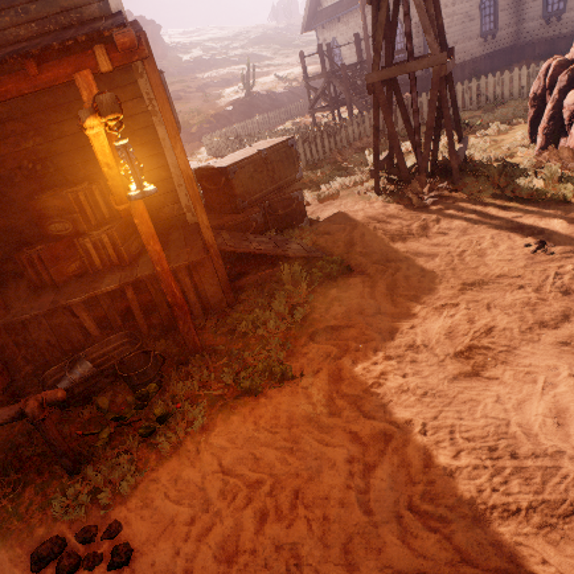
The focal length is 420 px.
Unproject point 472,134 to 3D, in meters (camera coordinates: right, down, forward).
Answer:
(5.20, -4.29, 12.64)

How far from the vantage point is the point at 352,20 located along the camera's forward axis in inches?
1023

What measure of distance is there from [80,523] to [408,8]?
966cm

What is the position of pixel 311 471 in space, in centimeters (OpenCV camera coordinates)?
(19, 155, 348)

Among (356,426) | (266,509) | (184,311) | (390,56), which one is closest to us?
(266,509)

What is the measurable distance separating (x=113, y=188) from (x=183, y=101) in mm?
36970

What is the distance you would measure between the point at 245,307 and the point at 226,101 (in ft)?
99.8

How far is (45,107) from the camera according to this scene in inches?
251

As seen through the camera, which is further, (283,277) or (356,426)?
(283,277)

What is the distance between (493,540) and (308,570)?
1207 mm

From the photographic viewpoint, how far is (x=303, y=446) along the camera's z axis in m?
3.74

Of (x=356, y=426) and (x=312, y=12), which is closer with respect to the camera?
(x=356, y=426)

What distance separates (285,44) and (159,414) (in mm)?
66065

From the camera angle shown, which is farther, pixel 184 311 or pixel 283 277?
pixel 283 277

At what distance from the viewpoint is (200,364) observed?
5046 millimetres

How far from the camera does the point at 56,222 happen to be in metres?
6.18

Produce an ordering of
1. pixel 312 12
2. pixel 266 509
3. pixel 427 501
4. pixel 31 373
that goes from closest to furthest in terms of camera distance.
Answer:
pixel 427 501 < pixel 266 509 < pixel 31 373 < pixel 312 12

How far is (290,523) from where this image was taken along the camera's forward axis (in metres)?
3.09

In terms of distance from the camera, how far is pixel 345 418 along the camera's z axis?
3.91 meters

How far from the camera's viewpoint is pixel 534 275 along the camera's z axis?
5.35 m

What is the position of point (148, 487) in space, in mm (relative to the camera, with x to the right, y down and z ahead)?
(-1263, 1823, 3671)

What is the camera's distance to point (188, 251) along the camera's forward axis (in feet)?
20.3

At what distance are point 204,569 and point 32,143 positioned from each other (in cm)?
651
